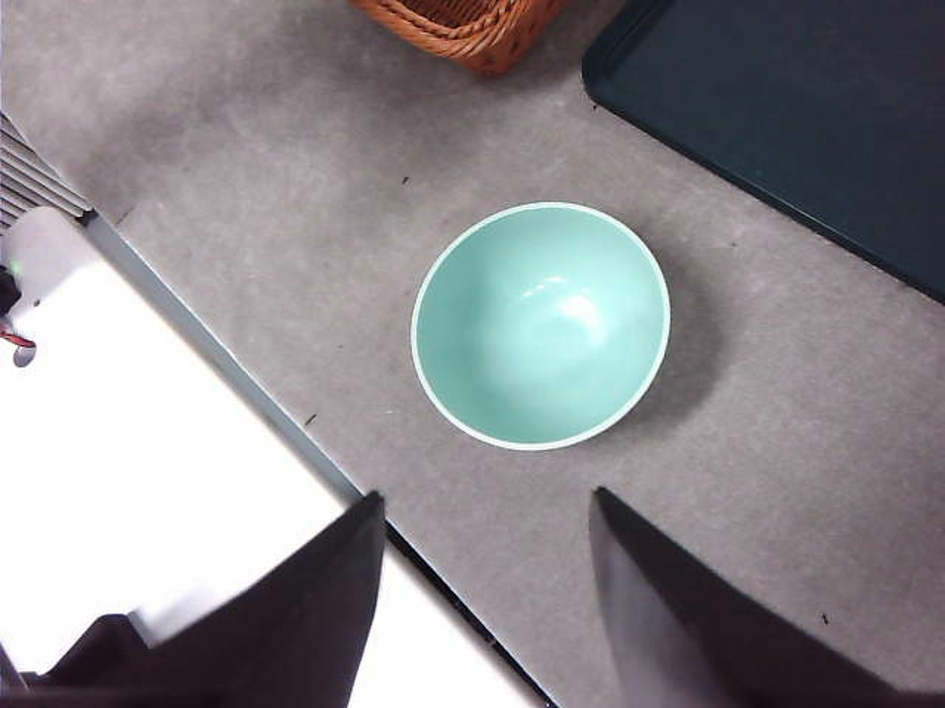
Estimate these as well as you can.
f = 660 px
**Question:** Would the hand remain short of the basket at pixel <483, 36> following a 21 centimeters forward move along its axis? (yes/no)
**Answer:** Yes.

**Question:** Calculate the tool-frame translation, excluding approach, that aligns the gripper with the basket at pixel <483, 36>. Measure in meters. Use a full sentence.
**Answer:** The alignment correction needed for the basket at pixel <483, 36> in the end effector's frame is 0.001 meters to the left and 0.100 meters up.

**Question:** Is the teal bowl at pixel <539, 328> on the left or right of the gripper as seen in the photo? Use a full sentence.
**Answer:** For alignment with the teal bowl at pixel <539, 328>, the direction of travel is right.

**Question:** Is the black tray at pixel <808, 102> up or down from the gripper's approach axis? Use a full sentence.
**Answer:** To aim directly at the black tray at pixel <808, 102>, the end effector must shift, in its own frame, up.

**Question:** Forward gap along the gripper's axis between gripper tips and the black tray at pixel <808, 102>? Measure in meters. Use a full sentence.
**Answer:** In the gripper's forward direction, the gap from the tips to the black tray at pixel <808, 102> measures 0.273 meters.

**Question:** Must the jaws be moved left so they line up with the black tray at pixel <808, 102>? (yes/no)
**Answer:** No.

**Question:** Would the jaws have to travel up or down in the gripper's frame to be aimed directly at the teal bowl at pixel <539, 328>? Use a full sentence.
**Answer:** In the gripper frame, pointing straight at the teal bowl at pixel <539, 328> requires the gripper to move down.

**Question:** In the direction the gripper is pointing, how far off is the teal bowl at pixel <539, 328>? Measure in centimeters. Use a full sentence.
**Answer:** Depth-wise, along the approach, the teal bowl at pixel <539, 328> lies in front of the fingers by 23.2 centimeters.

